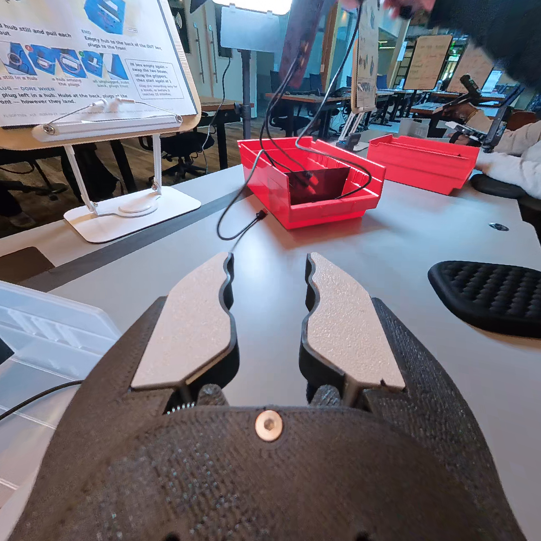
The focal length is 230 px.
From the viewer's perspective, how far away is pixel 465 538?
36 mm

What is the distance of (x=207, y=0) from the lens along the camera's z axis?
4139mm

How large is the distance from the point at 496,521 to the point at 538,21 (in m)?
0.46

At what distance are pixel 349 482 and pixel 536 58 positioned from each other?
1.576 ft

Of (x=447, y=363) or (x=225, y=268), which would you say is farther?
(x=447, y=363)

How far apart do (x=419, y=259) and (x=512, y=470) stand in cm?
27.7

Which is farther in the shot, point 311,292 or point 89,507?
point 311,292

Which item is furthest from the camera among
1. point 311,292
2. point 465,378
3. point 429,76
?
point 429,76

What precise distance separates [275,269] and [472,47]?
256.9 centimetres

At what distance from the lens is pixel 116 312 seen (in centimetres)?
27.6

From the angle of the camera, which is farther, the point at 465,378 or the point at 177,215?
the point at 177,215

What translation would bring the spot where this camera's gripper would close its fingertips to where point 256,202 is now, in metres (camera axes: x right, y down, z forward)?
(-0.033, -0.151, 0.389)

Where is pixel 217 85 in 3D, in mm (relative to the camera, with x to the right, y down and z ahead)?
(-1140, -3956, 4847)

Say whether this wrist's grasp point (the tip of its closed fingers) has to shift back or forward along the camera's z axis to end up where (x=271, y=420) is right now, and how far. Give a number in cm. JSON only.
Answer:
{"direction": "back", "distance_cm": 9.2}

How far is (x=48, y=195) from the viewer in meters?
2.08

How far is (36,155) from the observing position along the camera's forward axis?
1157 mm

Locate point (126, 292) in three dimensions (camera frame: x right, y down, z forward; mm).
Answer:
(-191, 29, 301)

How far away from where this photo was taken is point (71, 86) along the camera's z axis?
311mm

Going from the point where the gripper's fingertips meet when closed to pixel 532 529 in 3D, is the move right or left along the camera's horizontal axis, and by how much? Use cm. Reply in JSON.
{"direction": "right", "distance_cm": 17.7}

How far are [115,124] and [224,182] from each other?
30.0cm

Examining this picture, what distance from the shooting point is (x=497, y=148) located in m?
0.90

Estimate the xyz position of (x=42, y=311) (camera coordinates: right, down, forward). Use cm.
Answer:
(-16.8, 3.0, 16.7)

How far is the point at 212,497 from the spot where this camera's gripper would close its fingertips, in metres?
0.12

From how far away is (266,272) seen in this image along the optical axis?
1.133 ft

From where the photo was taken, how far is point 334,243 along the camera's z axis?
0.41 meters

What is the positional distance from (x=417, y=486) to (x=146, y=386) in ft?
0.21

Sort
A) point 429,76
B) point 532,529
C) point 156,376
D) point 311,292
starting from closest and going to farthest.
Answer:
point 156,376 → point 311,292 → point 532,529 → point 429,76
